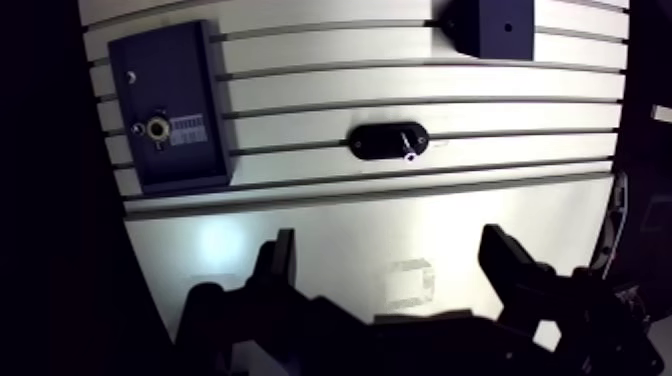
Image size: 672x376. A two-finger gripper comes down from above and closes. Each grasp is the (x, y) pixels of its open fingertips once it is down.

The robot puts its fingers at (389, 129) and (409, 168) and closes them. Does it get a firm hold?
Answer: Yes

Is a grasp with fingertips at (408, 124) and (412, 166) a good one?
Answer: Yes

